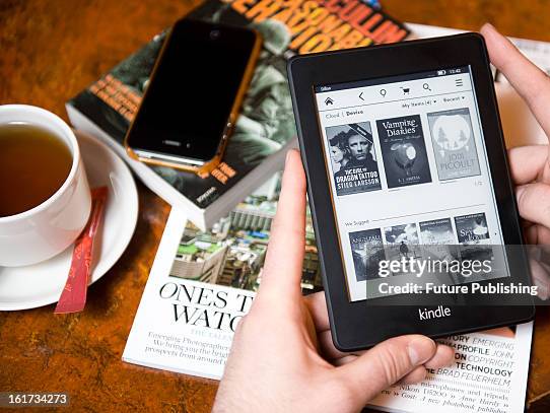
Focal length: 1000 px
the magazine page @ (208, 286) distance to camera = 65 centimeters
which nearer the red tea tag @ (82, 258) vs point (60, 15) = The red tea tag @ (82, 258)
est. distance the black tablet frame @ (400, 63) to point (463, 293) = 14 centimeters
